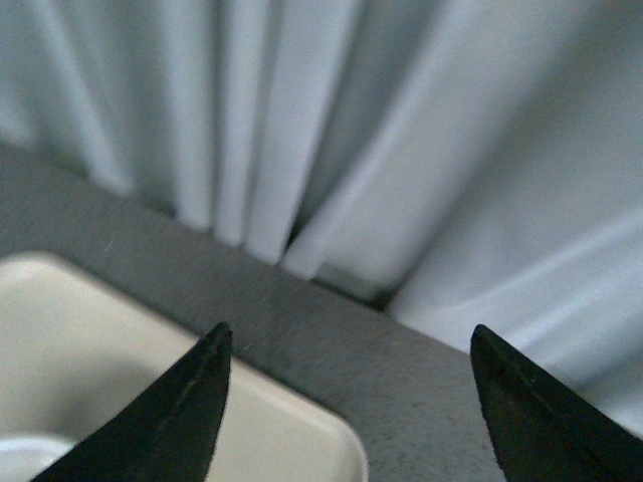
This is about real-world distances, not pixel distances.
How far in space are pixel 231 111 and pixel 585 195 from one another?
200 millimetres

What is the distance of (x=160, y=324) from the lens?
11.84 inches

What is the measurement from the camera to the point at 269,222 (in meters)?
0.32

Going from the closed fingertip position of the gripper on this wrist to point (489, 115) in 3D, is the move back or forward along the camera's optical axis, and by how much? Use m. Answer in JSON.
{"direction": "forward", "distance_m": 0.106}

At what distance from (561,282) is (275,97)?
0.20m

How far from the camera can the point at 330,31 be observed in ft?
0.63

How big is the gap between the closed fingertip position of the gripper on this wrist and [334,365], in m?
0.23

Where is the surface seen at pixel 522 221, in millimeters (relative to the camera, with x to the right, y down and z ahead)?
(111, -14, 220)

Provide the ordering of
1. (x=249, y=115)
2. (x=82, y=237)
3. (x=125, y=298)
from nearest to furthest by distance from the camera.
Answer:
1. (x=249, y=115)
2. (x=125, y=298)
3. (x=82, y=237)

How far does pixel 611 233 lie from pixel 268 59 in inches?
7.76

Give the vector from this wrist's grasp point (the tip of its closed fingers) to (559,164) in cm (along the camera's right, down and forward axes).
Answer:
(10.9, -6.3, 9.5)

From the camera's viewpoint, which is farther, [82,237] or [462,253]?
[82,237]

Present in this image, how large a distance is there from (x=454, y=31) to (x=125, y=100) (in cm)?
26.0

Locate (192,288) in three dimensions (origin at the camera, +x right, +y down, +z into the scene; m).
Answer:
(-0.108, 0.036, 0.332)

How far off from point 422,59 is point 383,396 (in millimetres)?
236

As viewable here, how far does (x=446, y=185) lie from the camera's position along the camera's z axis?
24.8 cm

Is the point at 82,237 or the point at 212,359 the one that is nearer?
the point at 212,359

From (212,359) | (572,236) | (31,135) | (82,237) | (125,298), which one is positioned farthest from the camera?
(31,135)

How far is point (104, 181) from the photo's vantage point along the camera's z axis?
0.38 metres

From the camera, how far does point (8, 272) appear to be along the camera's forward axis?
304 mm

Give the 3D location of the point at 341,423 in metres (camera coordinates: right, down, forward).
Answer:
(0.013, 0.122, 0.273)

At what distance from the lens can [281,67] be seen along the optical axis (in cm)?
21.9

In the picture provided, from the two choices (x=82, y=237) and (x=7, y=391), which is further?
(x=82, y=237)

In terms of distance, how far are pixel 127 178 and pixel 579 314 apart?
380 millimetres

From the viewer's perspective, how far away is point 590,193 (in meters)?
0.19

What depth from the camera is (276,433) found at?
272mm

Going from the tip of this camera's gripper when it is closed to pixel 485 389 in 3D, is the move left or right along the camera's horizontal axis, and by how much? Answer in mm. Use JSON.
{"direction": "right", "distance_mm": 30}
